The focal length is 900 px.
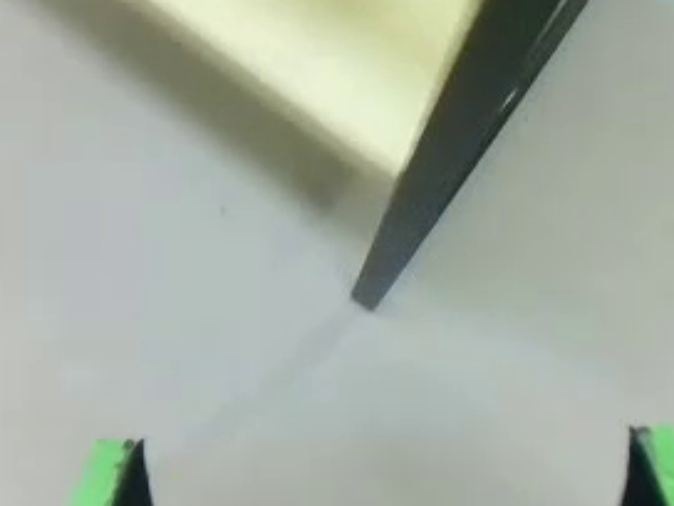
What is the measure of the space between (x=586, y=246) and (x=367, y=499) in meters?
0.140

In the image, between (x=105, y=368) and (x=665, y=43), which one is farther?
(x=665, y=43)

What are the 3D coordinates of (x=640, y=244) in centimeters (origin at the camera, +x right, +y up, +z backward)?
(13.3, 0.3, -37.5)

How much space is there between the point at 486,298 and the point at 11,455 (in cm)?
20.7

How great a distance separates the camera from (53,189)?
1.190ft

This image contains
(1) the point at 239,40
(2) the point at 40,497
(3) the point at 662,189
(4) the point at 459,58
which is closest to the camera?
(4) the point at 459,58

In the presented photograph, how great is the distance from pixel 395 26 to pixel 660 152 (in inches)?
8.64

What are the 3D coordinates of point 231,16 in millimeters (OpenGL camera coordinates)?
(-25, 56, -206)

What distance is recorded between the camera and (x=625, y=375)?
0.364 m

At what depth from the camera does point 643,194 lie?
37.8 centimetres

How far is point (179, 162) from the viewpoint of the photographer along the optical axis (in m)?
0.368

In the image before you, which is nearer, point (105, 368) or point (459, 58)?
point (459, 58)

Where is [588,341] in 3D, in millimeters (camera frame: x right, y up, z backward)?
(106, -38, -366)

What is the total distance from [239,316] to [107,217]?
0.225 ft

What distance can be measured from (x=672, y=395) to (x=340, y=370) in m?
0.144

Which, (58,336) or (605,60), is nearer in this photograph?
(58,336)

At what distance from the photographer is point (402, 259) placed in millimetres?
272

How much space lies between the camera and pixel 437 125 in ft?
0.504

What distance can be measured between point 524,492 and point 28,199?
0.239m

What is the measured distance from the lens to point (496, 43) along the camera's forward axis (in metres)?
0.119

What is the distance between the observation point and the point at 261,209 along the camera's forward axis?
0.367 metres

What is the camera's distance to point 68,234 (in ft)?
1.181

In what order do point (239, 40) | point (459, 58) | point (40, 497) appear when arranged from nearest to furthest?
point (459, 58) → point (239, 40) → point (40, 497)
